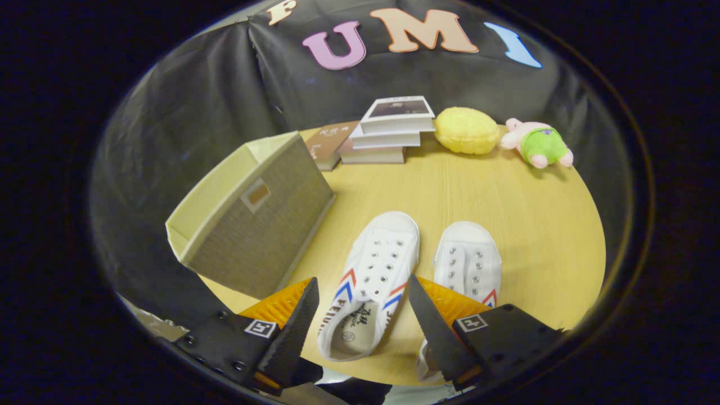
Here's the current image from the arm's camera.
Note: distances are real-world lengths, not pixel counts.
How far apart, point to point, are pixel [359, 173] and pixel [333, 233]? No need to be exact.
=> A straight line from pixel [359, 173] to pixel [333, 233] would be 7 inches long.
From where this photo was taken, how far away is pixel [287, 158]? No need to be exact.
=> Pixel [287, 158] appears at a camera distance of 10 inches.
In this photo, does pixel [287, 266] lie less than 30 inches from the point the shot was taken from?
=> Yes
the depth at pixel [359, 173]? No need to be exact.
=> Judging by eye, pixel [359, 173] is 17 inches from the camera.
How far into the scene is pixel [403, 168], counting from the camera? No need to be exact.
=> The estimated depth of pixel [403, 168] from the camera is 16 inches.
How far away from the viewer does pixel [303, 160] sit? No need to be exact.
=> Pixel [303, 160] is at a depth of 11 inches.
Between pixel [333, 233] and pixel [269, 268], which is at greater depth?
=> Ranking pixel [333, 233] and pixel [269, 268] by depth, the farther comes out as pixel [333, 233].
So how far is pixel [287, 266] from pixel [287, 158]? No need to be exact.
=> A straight line from pixel [287, 266] to pixel [287, 158] would be 8 inches long.
